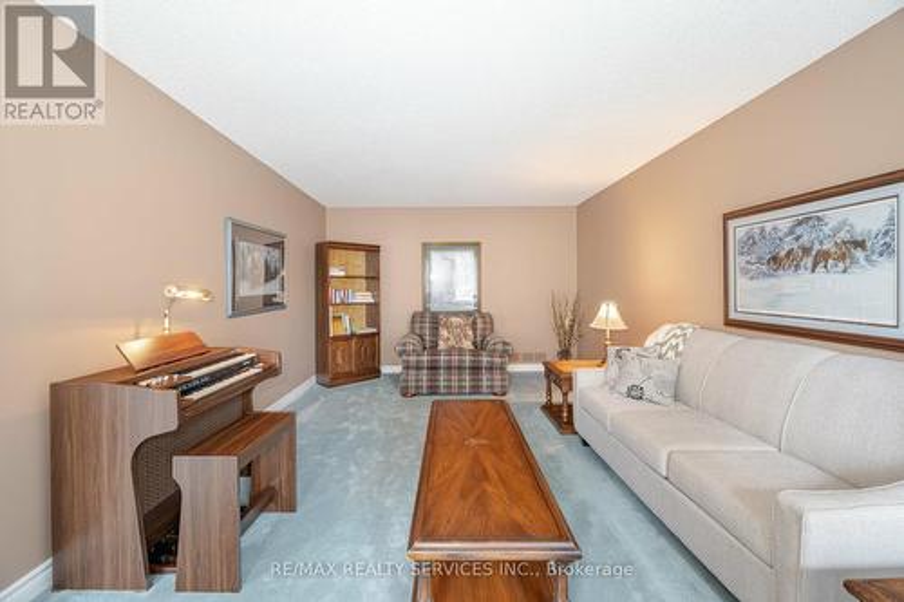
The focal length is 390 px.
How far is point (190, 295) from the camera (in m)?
2.135
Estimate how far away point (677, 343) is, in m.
2.896
